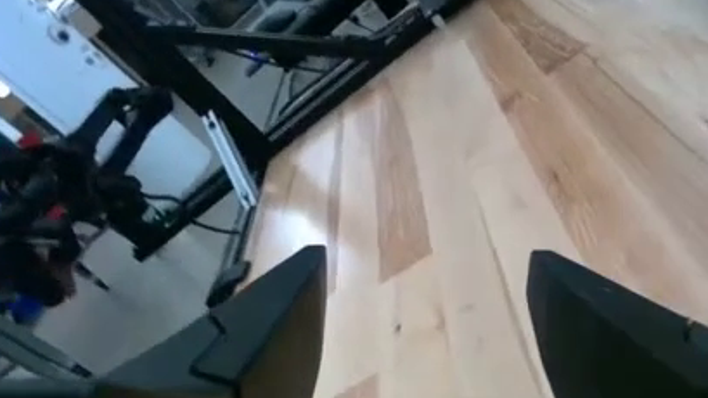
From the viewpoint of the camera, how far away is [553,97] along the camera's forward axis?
0.415 m

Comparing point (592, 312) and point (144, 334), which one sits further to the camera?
point (144, 334)

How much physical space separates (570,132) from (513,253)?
10.0 cm

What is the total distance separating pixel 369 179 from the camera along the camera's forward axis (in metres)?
0.538

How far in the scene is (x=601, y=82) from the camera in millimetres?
385

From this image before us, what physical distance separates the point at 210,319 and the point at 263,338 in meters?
0.010

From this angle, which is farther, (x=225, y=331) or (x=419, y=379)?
(x=419, y=379)

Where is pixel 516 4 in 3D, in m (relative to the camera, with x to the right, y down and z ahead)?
(0.173, -0.207, 0.580)

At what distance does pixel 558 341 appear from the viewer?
9.1 centimetres

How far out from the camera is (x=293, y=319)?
0.258 ft

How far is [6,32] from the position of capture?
346.8 centimetres

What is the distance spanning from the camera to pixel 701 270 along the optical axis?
0.242m

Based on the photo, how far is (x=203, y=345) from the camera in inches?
2.65

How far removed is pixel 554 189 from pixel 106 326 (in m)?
3.852

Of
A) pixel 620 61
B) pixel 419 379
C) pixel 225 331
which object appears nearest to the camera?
pixel 225 331

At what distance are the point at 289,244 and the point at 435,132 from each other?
0.593 feet

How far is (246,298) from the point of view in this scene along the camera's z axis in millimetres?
81

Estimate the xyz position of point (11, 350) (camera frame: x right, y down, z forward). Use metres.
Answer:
(-1.855, 0.818, 3.138)

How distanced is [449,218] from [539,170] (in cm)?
7.3

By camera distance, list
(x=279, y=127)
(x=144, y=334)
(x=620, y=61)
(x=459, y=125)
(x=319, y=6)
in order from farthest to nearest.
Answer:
(x=144, y=334)
(x=319, y=6)
(x=279, y=127)
(x=459, y=125)
(x=620, y=61)

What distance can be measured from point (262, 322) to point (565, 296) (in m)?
0.047

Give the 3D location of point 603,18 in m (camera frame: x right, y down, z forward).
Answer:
(0.202, -0.147, 0.439)

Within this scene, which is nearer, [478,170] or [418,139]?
[478,170]
